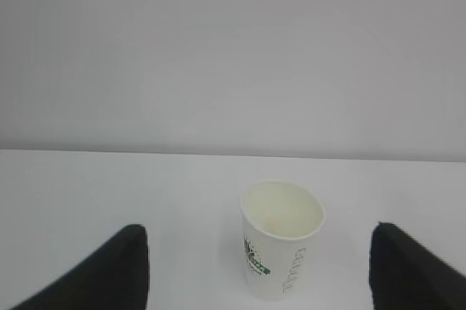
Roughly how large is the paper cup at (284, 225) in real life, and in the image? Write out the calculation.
Physical span ~ 12.4 cm
Edge pixels: (280, 180), (290, 292)
Span in pixels = sqrt((290 - 280)**2 + (292 - 180)**2) = 112 px
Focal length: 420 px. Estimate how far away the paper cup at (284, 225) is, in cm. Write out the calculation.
Distance = focal length * physical span / span in pixels = 420 * 12.4 / 112 = 46.5 cm
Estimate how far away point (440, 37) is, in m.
0.609
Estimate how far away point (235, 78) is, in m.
0.640
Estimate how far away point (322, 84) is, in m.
0.649
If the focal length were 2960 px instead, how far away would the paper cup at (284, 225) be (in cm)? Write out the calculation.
Distance = focal length * physical span / span in pixels = 2960 * 12.4 / 112 = 327.7 cm
